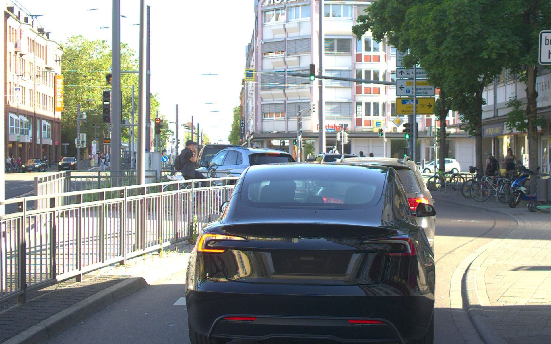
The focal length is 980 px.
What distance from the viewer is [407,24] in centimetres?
3759

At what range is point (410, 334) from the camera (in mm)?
6703

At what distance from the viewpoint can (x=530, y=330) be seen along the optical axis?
8536 millimetres

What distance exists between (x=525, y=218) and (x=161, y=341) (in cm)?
1731

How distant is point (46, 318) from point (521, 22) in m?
22.4

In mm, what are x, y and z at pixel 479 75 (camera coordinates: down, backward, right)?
(-3045, -32446, 6776)

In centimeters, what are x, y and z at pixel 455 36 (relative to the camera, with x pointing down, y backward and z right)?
(-385, -2885, 533)

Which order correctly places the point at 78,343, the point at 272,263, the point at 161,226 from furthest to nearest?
the point at 161,226
the point at 78,343
the point at 272,263

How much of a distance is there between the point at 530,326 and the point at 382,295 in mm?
2539

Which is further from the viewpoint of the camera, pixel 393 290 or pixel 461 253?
pixel 461 253

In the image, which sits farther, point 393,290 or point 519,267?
point 519,267

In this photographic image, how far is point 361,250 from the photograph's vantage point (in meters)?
6.63

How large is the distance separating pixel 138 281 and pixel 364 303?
4.57 meters

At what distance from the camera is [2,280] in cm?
819

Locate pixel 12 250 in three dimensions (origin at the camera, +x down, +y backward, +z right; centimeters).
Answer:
(70, -849, -225)

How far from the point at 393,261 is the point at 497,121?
1588 inches

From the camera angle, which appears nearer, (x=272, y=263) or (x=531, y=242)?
(x=272, y=263)

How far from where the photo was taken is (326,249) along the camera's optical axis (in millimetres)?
6594

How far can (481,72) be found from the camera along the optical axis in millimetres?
32369

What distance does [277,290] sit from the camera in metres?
6.64

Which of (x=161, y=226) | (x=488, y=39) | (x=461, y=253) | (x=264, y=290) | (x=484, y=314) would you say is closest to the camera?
(x=264, y=290)

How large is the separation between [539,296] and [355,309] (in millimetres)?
4610

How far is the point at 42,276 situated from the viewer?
925 cm
